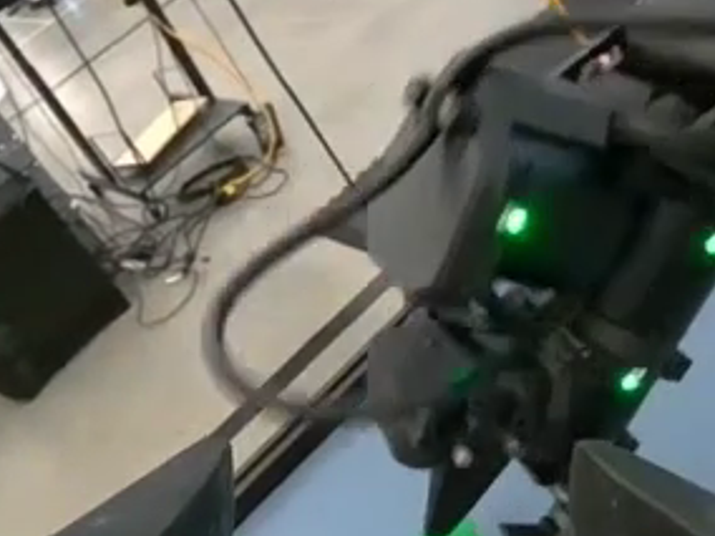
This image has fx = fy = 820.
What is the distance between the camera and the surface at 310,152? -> The depth is 286.2cm.
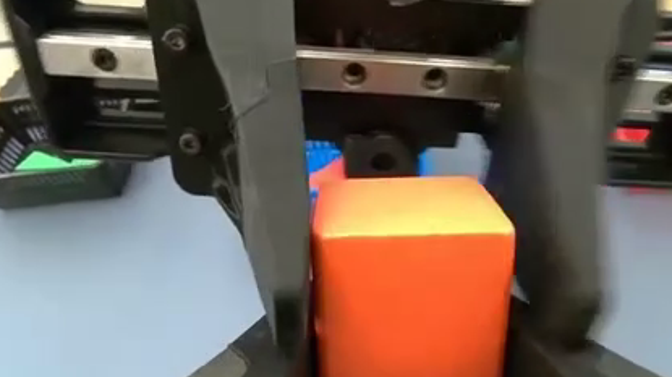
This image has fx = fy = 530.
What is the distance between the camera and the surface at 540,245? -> The depth is 8.0cm.
